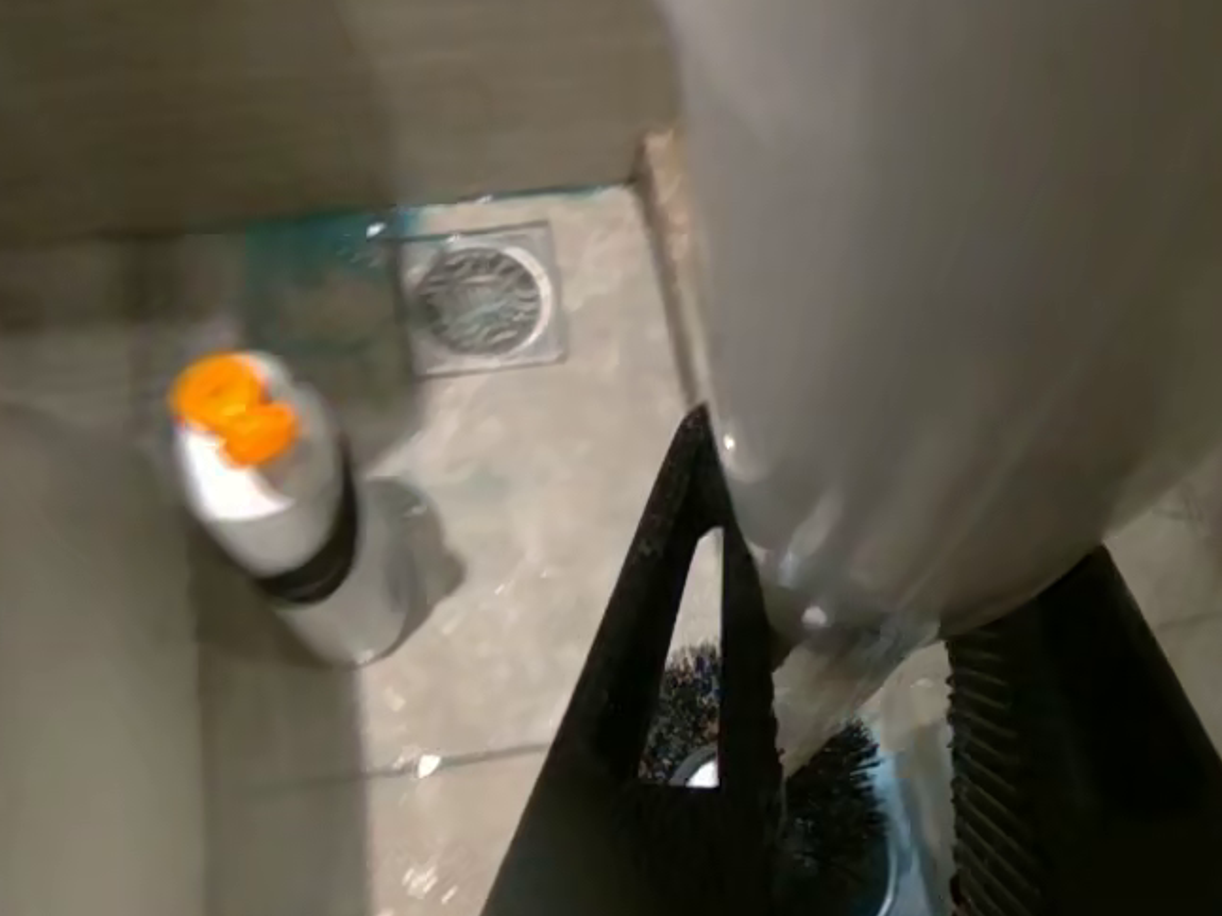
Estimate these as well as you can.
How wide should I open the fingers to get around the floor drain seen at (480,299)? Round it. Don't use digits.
ten centimetres

